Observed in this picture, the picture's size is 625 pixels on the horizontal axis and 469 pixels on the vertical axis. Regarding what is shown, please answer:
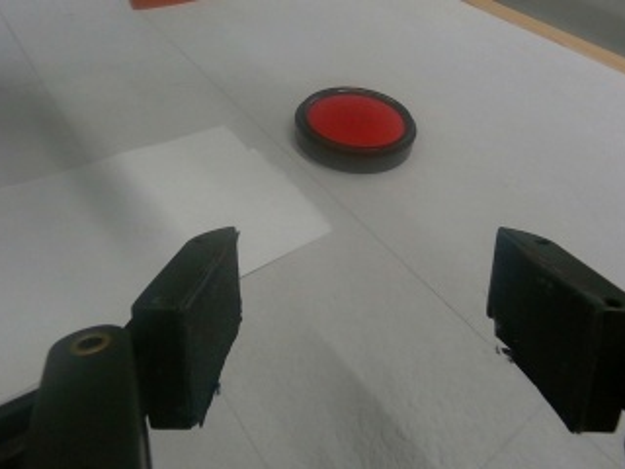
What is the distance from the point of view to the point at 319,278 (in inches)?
7.01

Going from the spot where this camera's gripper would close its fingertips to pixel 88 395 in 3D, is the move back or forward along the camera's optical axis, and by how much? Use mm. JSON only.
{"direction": "back", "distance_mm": 57}

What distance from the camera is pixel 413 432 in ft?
0.452

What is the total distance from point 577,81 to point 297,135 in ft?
0.775

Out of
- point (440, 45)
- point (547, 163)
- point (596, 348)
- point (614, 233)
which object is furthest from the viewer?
point (440, 45)

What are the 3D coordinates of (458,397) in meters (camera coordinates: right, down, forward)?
(0.051, 0.057, 0.147)

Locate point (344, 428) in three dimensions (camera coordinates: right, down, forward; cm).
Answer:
(1.1, 6.3, 13.8)

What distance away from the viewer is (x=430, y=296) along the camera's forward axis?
17.6 centimetres

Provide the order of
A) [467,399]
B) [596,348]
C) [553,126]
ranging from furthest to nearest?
[553,126] > [467,399] > [596,348]

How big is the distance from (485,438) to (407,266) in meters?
0.073

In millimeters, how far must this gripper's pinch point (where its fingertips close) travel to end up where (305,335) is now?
59

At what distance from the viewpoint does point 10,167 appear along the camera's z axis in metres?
0.212

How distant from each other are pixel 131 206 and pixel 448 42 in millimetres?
291

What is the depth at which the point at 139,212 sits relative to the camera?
19.7cm

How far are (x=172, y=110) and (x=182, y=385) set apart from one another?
0.718ft

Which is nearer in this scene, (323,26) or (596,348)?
(596,348)

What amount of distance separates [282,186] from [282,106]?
2.95 inches

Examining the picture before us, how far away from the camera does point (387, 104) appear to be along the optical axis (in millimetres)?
252

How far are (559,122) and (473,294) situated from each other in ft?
0.566

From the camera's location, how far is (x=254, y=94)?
27.2 cm

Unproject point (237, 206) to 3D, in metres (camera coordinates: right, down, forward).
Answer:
(-0.035, -0.013, 0.203)

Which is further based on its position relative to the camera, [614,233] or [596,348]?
[614,233]

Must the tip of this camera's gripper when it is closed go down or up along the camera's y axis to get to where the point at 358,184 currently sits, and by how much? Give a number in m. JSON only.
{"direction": "up", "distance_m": 0.032}

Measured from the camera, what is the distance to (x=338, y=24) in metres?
0.358

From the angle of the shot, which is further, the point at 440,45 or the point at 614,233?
the point at 440,45

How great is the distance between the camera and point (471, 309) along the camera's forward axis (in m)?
0.172

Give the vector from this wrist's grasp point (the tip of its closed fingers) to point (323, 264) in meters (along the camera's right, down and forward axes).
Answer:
(-0.008, 0.007, 0.071)
